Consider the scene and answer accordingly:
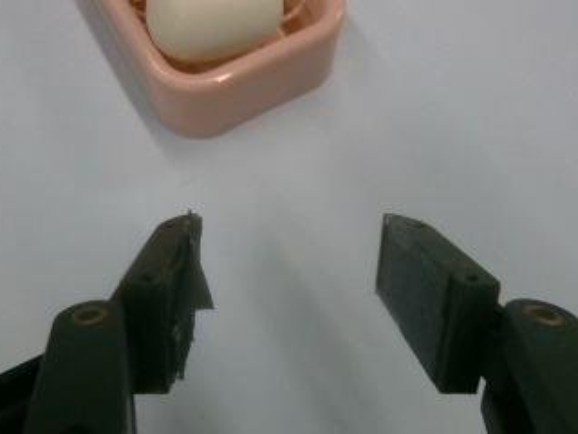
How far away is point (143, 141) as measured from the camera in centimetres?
16.3

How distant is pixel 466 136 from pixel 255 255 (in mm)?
109

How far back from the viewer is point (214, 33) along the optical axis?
0.450 feet

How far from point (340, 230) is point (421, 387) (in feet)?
0.217

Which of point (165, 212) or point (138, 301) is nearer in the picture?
point (138, 301)

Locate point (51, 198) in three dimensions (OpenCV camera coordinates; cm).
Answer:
(-9.7, -0.8, 15.1)

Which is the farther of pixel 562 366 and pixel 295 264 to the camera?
pixel 295 264

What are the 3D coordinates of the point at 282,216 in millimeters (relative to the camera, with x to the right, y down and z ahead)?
(-3, 0, 162)

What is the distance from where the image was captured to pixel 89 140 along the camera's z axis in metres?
0.160

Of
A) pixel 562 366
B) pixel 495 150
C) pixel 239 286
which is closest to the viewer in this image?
pixel 562 366

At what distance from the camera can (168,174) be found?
0.160 m

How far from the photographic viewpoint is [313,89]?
0.589ft

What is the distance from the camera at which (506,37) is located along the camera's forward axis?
0.661 feet

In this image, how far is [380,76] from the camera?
18.6cm

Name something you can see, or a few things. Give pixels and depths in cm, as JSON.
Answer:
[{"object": "soap", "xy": [210, 28], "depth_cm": 13.6}, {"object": "dish", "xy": [251, 76], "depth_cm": 14.9}]

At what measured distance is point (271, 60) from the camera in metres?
0.147

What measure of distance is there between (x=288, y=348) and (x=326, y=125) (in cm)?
9.5

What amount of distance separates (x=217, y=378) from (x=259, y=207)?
0.068 metres
